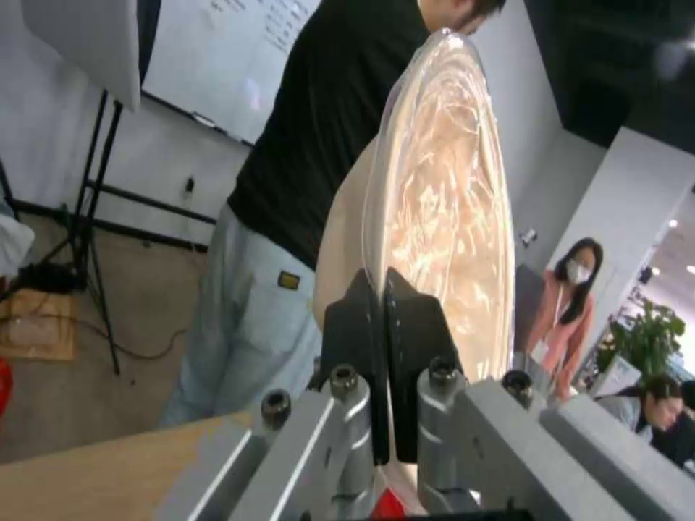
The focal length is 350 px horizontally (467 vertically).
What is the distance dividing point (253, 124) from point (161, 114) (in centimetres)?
56.4

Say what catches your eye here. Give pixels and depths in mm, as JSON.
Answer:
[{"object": "bowl", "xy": [441, 202], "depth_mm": 219}]

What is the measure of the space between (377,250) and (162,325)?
2022mm

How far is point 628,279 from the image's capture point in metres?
3.877

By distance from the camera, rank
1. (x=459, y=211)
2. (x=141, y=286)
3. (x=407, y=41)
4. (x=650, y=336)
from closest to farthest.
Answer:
(x=459, y=211), (x=407, y=41), (x=141, y=286), (x=650, y=336)

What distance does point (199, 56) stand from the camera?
6.809 ft

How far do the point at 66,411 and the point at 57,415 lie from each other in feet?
0.099

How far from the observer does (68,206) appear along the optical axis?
1.981 metres

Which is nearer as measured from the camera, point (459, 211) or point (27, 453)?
point (459, 211)

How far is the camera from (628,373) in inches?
131.00

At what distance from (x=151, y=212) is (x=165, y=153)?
1.043 feet

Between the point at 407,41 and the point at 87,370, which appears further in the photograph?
the point at 87,370

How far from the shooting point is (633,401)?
1866mm

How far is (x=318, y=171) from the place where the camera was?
755 millimetres

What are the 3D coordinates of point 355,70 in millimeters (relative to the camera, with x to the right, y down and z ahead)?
(20, -295, 717)

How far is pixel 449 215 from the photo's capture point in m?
0.223

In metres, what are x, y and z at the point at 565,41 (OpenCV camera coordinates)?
(2.500, -1.889, 3.962)

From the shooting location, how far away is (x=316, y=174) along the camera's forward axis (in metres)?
0.755
